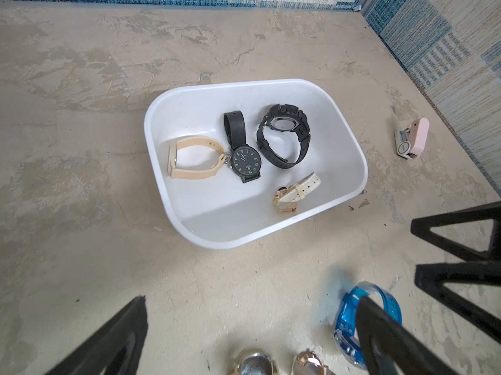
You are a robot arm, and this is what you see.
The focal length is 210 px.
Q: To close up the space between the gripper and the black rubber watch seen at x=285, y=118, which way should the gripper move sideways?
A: Right
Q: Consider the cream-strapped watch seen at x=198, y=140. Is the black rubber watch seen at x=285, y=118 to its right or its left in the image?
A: Right
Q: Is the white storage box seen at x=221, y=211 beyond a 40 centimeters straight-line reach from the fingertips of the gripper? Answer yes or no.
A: No
